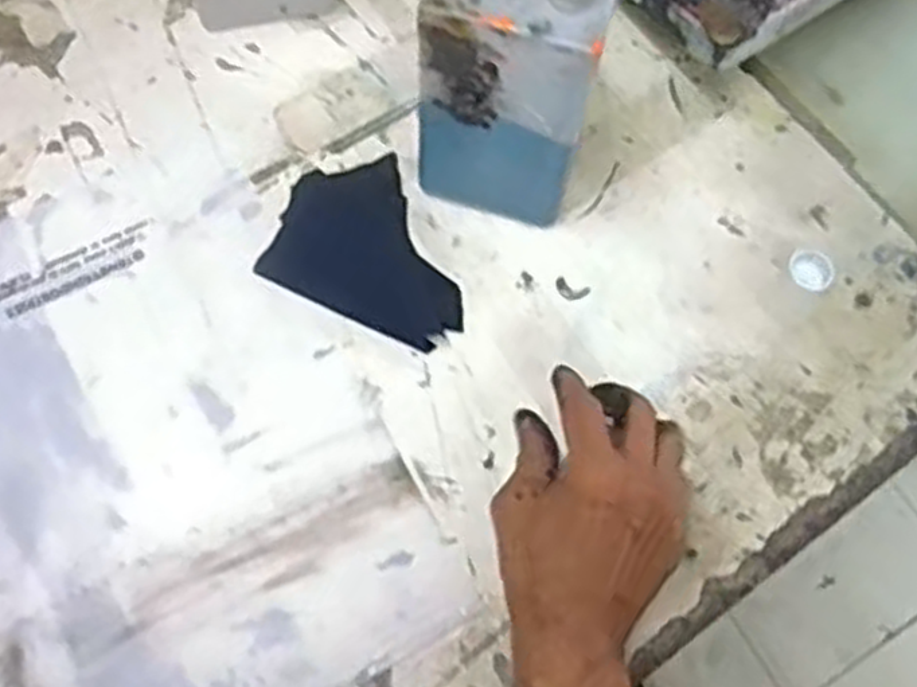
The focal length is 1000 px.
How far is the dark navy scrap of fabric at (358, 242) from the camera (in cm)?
64.0
